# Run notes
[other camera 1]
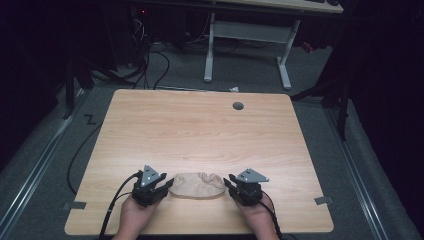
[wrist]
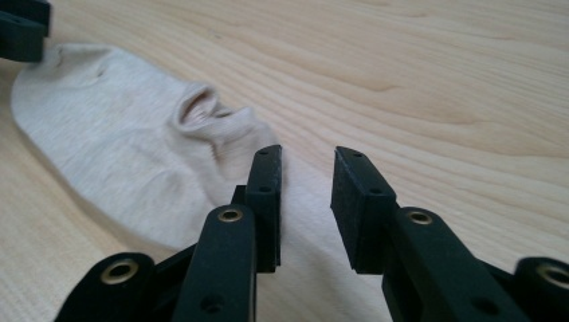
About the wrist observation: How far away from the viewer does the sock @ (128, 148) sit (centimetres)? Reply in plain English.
Its depth is about 14.9 centimetres.
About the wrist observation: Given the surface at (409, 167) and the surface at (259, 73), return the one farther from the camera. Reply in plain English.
It's the surface at (259, 73).
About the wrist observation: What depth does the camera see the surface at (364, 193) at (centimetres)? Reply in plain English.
7.3 centimetres, roughly.
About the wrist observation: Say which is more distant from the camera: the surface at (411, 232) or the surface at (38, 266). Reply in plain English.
The more distant is the surface at (38, 266).
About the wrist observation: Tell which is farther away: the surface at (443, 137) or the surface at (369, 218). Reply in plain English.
The surface at (443, 137) is further away.
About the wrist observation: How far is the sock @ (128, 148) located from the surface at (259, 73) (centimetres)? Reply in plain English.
I get 9.5 centimetres.
